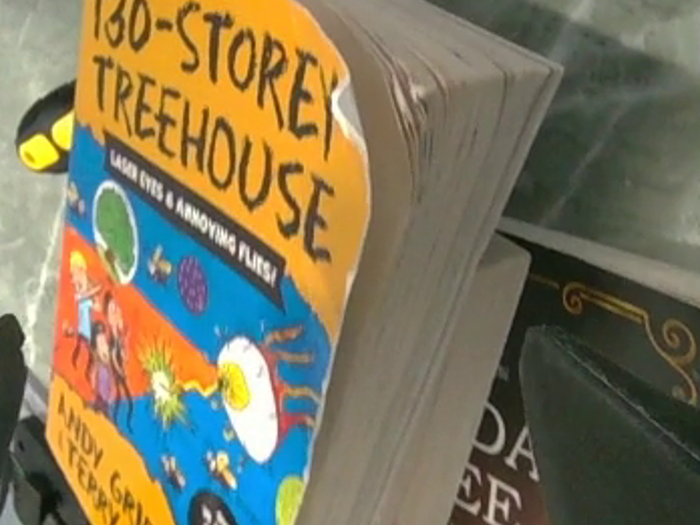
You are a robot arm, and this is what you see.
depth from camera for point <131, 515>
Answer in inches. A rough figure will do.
Approx. 10 inches.
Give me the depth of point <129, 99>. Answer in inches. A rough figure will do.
Approx. 8 inches.
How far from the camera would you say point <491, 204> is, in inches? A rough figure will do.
Approx. 7 inches.
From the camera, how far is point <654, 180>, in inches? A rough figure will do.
Approx. 7 inches.
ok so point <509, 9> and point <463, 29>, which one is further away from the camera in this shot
Point <509, 9>.
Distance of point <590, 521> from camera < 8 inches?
Yep.
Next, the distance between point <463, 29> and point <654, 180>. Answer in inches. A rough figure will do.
Approx. 2 inches.
